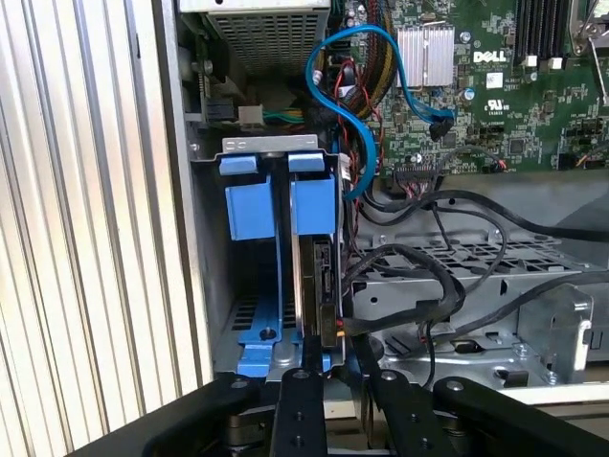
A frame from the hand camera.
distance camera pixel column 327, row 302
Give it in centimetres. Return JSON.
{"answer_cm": 19.7}

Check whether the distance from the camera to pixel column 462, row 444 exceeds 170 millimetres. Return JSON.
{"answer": false}

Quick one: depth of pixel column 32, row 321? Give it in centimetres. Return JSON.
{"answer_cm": 34.3}

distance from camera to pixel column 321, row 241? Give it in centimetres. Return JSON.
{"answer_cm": 19.2}

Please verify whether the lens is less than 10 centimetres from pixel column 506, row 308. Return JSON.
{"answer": false}

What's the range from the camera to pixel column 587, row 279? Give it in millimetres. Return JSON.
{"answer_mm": 221}

